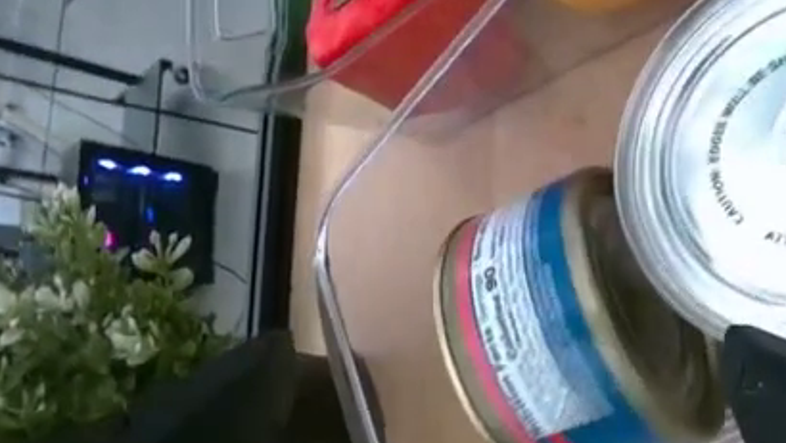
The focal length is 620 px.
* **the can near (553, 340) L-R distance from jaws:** 12 millimeters right
